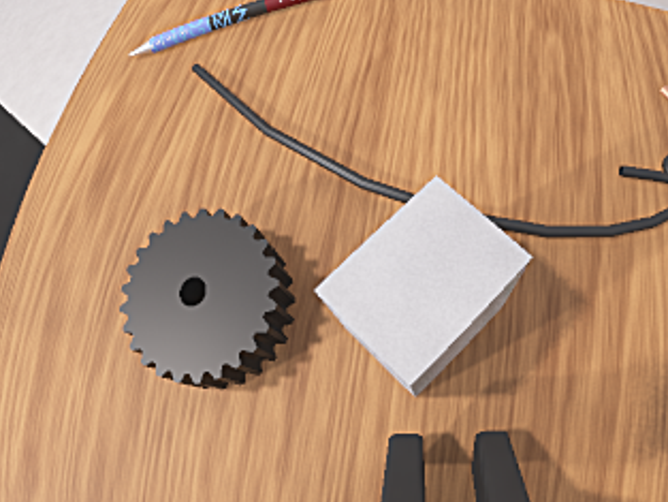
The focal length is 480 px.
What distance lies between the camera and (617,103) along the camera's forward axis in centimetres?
16.0

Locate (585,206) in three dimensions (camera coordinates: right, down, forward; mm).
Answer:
(86, -16, 148)

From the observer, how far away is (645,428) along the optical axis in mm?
119

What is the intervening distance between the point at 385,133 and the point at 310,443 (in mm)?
110

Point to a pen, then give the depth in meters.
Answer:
[240,16], 0.205 meters

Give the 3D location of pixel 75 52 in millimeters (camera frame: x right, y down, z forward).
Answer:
(-1133, -831, 1736)

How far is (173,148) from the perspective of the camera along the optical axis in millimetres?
189

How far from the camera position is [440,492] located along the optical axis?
0.414ft

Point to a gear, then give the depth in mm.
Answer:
(225, 308), 138 mm

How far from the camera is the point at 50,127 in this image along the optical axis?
159.4cm

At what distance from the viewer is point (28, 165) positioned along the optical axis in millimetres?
488

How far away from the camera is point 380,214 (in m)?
0.161

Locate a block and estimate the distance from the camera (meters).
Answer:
(425, 283), 0.102 meters

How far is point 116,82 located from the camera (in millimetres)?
213
